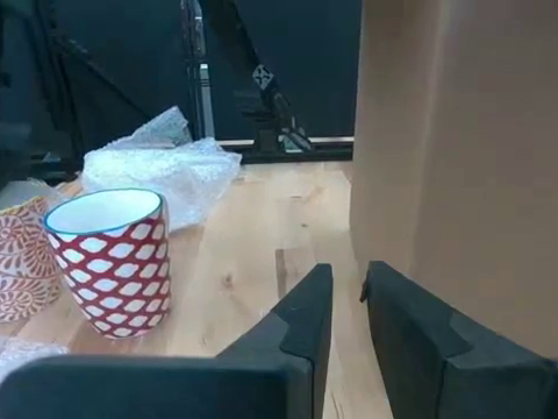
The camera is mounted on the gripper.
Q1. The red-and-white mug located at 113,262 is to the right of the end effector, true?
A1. no

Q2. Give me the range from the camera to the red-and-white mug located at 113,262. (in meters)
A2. It's roughly 0.275 m from the lens.

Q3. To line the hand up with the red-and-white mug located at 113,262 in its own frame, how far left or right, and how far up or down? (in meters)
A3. You'd move 0.157 m to the left and 0.076 m down.

